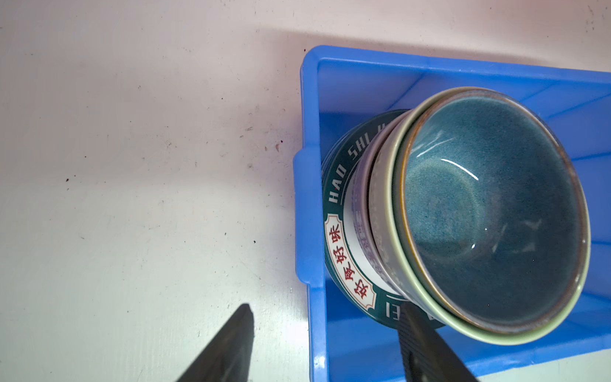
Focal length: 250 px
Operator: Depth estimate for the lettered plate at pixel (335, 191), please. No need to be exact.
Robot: 0.23 metres.
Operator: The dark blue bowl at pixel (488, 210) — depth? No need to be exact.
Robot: 0.20 metres.
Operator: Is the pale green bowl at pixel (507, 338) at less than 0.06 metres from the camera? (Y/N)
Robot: N.
